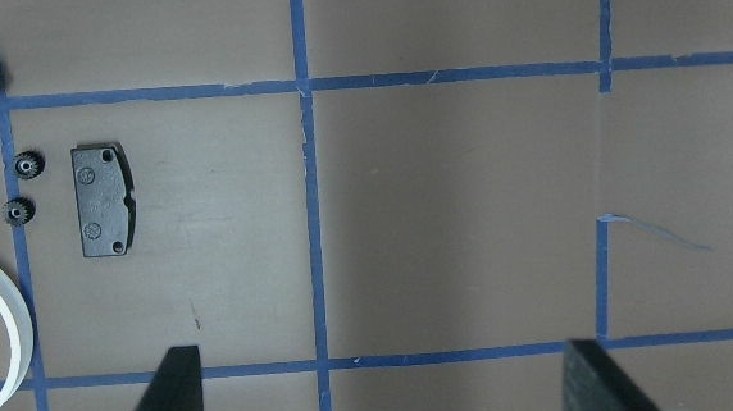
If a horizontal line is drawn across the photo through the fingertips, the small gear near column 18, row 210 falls above it.
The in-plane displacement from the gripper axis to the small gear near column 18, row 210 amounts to 26.4 centimeters to the left and 3.2 centimeters down.
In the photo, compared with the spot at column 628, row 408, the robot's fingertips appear higher.
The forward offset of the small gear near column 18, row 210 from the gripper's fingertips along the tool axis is 30.9 centimeters.
